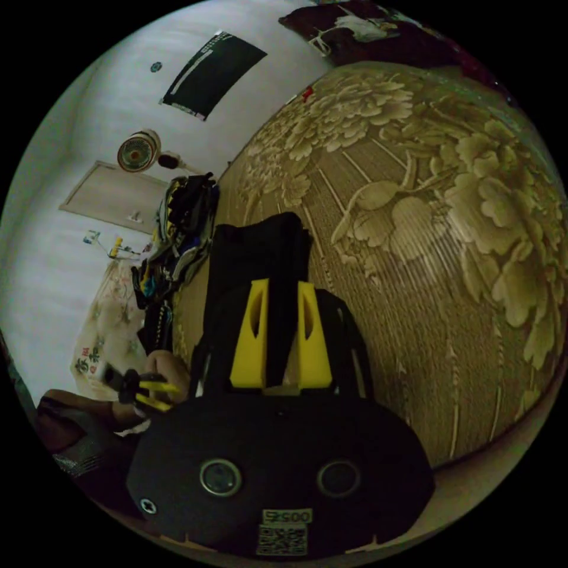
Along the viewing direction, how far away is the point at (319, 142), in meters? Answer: 0.256 meters
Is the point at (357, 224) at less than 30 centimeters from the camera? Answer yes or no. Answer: yes
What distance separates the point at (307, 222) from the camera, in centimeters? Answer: 24.7 centimeters
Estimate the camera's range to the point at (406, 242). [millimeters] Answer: 144 millimeters
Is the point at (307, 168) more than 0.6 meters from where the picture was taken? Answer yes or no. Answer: no
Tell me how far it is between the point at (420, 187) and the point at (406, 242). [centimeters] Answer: 7.4 centimeters
